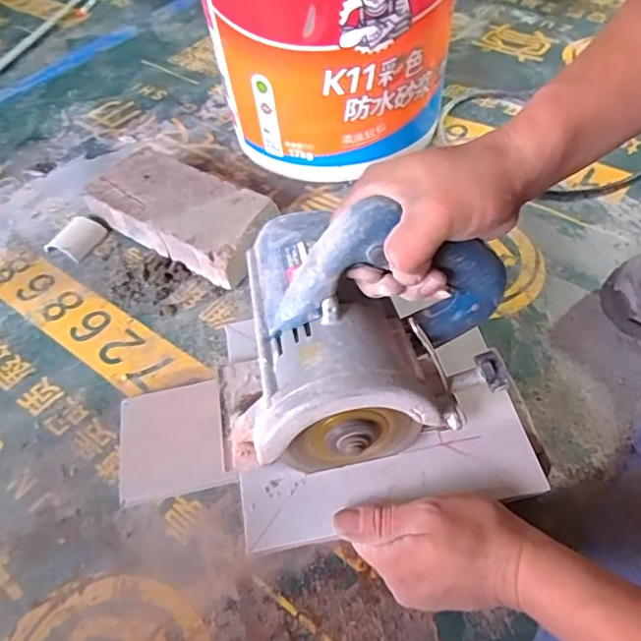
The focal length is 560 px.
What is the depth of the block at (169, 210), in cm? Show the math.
Edge pixels: (85, 189), (245, 274)
Actual span ≈ 20.6 cm
Span in the image = √((245 - 85)² + (274 - 189)²) = 181 px
Depth = focal length × actual span / span in the image = 560 × 20.6 / 181 = 63.7 cm
